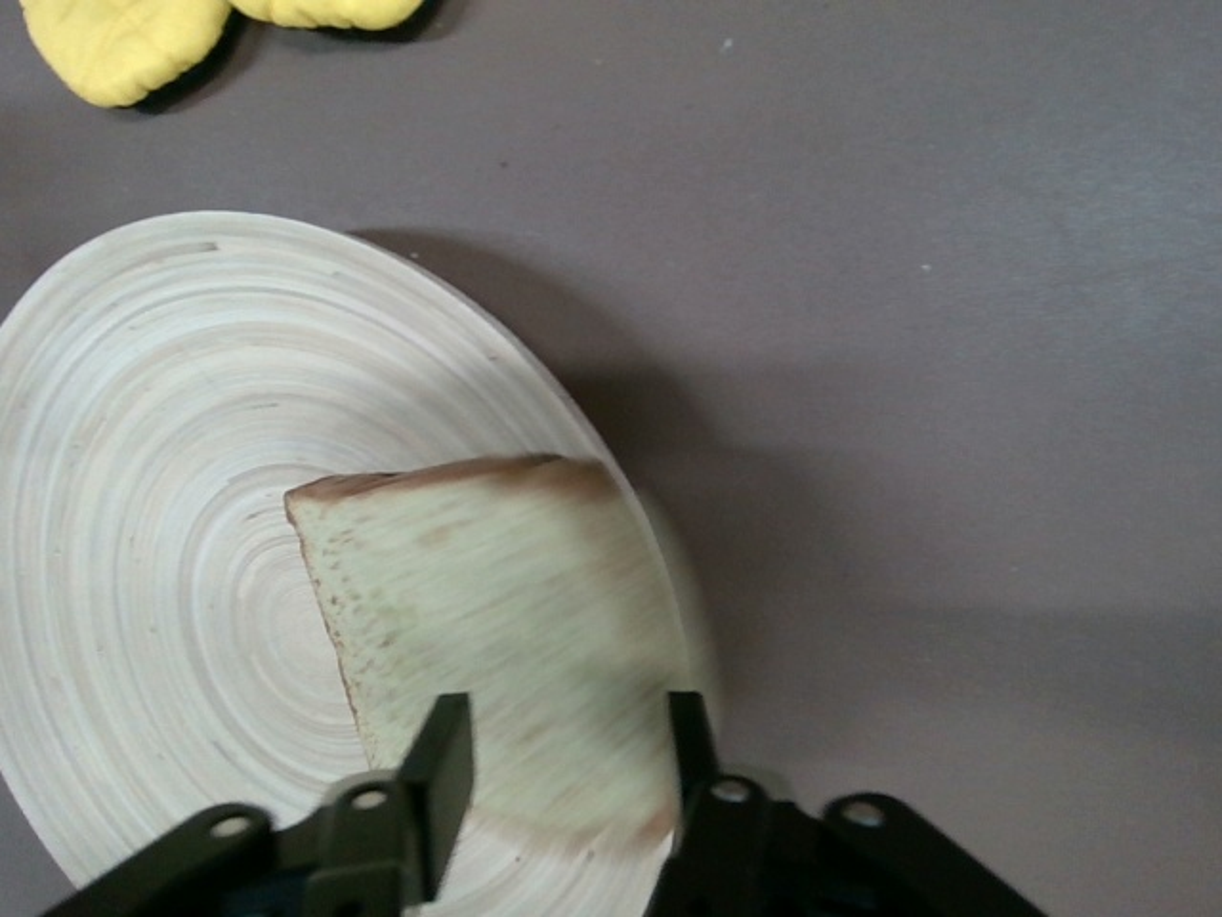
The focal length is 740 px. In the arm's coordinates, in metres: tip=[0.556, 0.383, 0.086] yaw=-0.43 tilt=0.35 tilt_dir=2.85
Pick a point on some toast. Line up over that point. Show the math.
Toast: pixel (508, 600)
Spot straight below the gripper: (593, 697)
Gap right in the image ≈ -0.019 m
Gap up in the image ≈ 0.023 m
Image right, in the arm's axes = (cos(yaw), sin(yaw)) = (cos(-0.43), sin(-0.43)) = (0.909, -0.417)
Image up, in the arm's axes = (-sin(yaw), cos(yaw)) = (0.417, 0.909)
Move = gap right × image right + gap up × image up = -0.019 × (0.909, -0.417) + 0.023 × (0.417, 0.909) = (-0.008, 0.029) m
Target = tip + move = (0.556, 0.383) + (-0.008, 0.029) = (0.548, 0.412) m
Length of the move = √((-0.008)² + 0.029²) = 0.030 m
Lined up before the move (within 0.02 m)? 0.030 ≥ 0.02, so no
